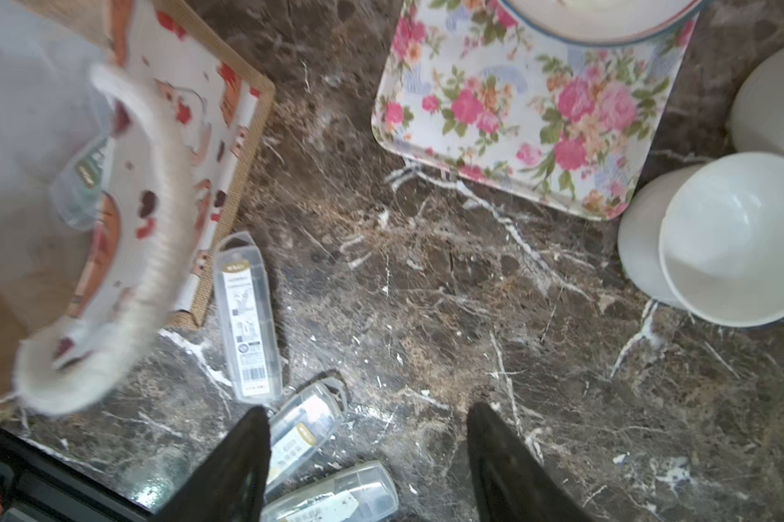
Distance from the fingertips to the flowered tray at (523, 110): 10.2 inches.
